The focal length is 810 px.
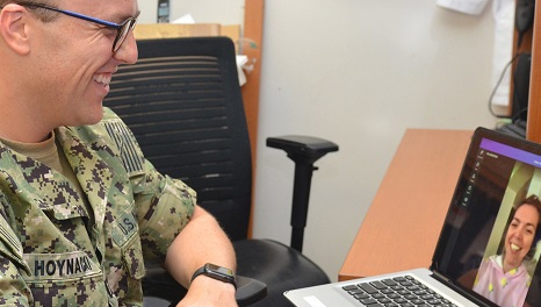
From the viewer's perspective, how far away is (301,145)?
6.82ft

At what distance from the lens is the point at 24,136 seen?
1118mm

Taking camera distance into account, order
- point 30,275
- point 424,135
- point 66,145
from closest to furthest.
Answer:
point 30,275 < point 66,145 < point 424,135

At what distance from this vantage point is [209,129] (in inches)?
82.9

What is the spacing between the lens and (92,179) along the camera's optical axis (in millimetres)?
1215

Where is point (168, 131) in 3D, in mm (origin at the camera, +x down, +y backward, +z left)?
(-55, -2055, 260)

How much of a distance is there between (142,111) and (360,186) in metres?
1.07

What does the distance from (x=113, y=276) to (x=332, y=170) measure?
5.59 feet

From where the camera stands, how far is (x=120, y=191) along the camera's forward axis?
127 centimetres

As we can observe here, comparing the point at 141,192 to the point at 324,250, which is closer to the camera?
the point at 141,192

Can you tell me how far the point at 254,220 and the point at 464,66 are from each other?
910 mm

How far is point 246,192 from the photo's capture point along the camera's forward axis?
215cm

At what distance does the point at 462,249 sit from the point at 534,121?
11.2 inches

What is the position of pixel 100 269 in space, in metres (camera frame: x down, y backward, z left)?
(0.16, -1.14, 0.24)

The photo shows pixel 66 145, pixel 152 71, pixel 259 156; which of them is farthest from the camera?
pixel 259 156

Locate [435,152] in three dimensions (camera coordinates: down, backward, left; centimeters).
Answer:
(0, -216, -43)

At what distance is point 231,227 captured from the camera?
2.13m

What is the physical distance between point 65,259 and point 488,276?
559 mm

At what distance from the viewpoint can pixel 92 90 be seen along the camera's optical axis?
3.69ft

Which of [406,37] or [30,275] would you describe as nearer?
[30,275]

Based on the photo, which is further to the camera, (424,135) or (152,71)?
(424,135)

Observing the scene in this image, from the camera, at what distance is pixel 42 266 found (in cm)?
105

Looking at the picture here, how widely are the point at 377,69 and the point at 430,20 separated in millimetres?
233
